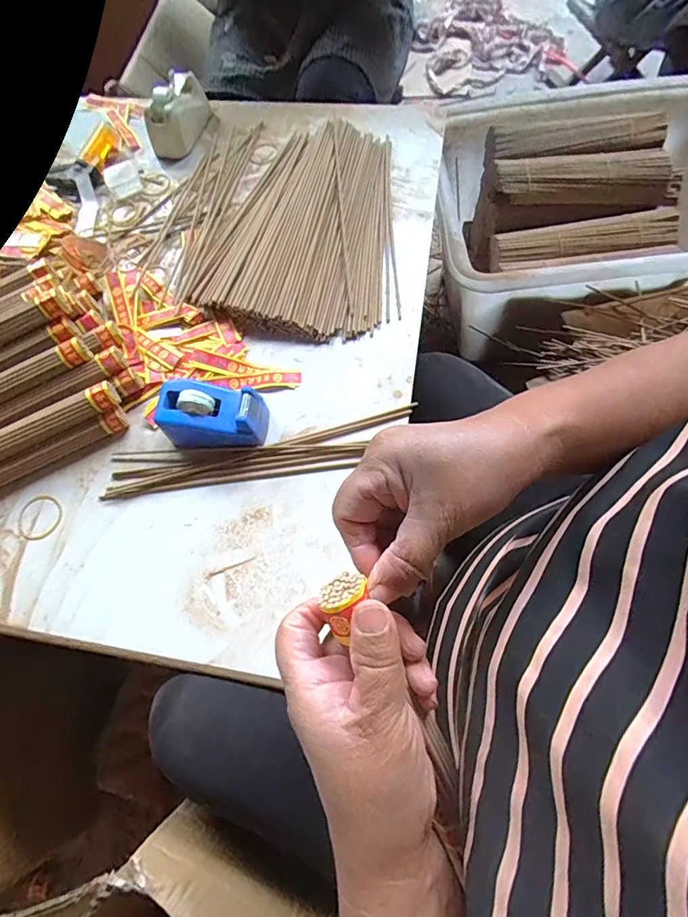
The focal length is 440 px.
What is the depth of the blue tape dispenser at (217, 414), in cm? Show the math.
Endpoints: (154, 412), (269, 422)
True size ≈ 11.6 cm
Size in the image = sqrt((269 - 154)^2 + (422 - 412)^2) = 115 px
Distance = focal length * true size / size in the image = 440 * 11.6 / 115 = 44.4 cm
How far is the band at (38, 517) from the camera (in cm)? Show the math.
Endpoints: (40, 494), (40, 540)
True size ≈ 4.7 cm
Size in the image = 540 - 494 = 46 px
Distance = focal length * true size / size in the image = 440 * 4.7 / 46 = 45.0 cm
